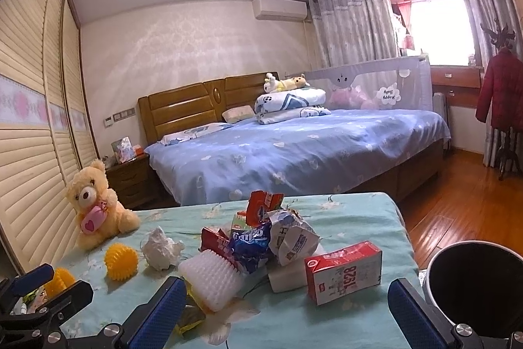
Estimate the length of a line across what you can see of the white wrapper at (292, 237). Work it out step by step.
True span ~ 6.1 cm
Edges: (282, 210), (300, 258)
Span in the image = sqrt((300 - 282)**2 + (258 - 210)**2) = 51 px
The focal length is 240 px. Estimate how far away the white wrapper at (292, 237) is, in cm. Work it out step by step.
Distance from the camera = focal length * true span / span in the image = 240 * 6.1 / 51 = 28.7 cm
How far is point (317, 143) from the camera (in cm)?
81.4
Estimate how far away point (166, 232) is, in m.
0.475
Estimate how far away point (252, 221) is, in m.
0.334
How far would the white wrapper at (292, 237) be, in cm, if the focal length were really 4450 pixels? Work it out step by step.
Distance from the camera = focal length * true span / span in the image = 4450 * 6.1 / 51 = 532.3 cm
